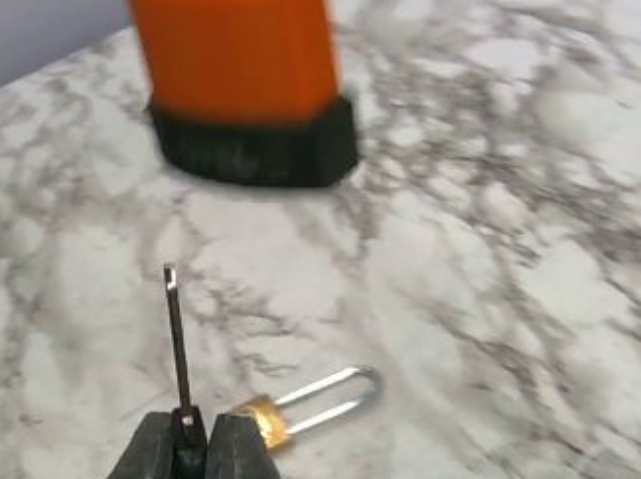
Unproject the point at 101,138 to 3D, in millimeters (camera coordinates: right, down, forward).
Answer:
(-163, -75, 577)

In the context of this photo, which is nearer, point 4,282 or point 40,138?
point 4,282

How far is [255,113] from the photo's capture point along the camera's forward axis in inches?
5.92

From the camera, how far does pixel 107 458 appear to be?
0.38 m

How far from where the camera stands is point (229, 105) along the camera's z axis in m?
0.15

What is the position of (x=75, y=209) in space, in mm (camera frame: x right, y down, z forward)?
(-167, -21, 523)

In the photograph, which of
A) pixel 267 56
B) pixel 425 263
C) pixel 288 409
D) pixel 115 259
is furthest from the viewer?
pixel 115 259

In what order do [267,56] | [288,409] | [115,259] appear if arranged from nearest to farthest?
[267,56]
[288,409]
[115,259]

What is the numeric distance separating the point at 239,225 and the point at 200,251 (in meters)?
0.03

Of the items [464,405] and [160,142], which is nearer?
[160,142]

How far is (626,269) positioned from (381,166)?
0.519 ft

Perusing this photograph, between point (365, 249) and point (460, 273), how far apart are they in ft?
0.18

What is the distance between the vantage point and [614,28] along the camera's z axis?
0.56m

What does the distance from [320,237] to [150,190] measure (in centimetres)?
13.4

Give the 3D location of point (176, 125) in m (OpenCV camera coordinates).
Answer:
(-0.029, -0.023, 0.158)

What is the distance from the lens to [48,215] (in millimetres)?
526

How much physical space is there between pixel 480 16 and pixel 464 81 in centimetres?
7.8

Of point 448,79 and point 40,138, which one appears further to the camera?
point 40,138

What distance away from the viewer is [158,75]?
15.5cm

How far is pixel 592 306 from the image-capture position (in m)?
0.40

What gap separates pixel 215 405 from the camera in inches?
15.28

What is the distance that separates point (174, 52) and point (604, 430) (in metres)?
0.28

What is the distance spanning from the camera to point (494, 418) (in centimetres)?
35.8
